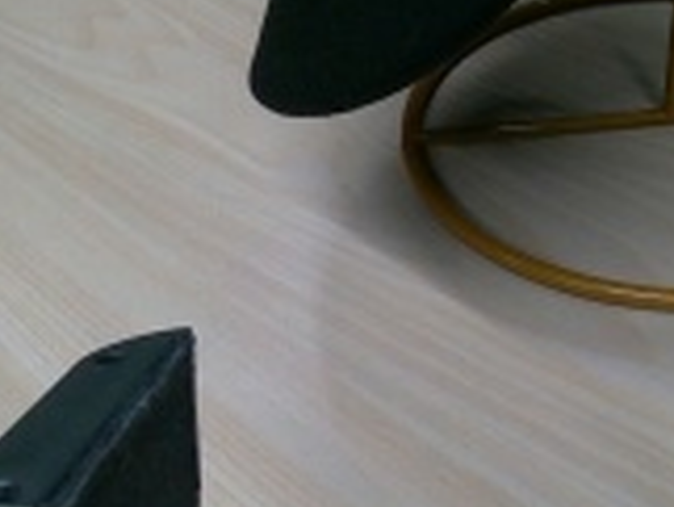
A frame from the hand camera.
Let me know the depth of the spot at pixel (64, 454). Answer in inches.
2.9 in
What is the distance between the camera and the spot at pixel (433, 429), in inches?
7.8 in
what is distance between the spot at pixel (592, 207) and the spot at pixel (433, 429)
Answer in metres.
0.085 m
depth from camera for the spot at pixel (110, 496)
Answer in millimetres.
76 mm
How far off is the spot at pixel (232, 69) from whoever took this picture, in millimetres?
325 mm
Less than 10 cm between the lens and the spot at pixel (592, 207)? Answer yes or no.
no
